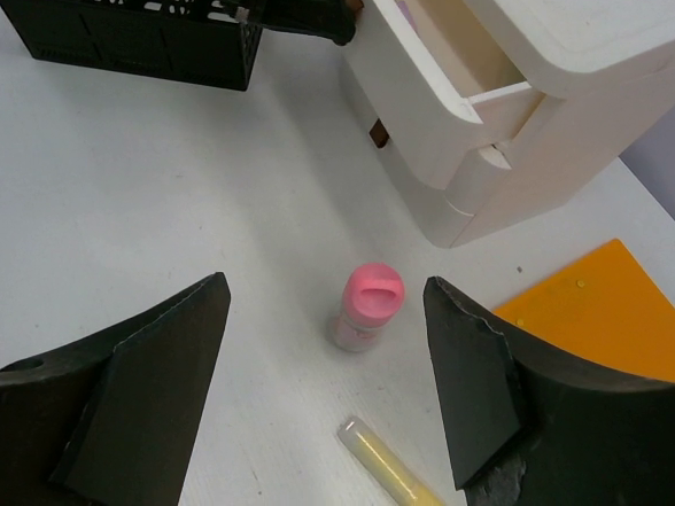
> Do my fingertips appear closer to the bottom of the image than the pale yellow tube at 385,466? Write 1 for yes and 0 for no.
0
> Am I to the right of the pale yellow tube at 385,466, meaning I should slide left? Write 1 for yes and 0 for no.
0
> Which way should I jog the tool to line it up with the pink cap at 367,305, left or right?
right
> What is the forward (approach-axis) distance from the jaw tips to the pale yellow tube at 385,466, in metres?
around 0.005 m
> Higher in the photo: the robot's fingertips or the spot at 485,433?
the robot's fingertips
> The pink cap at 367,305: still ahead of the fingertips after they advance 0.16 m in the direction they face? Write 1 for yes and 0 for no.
0
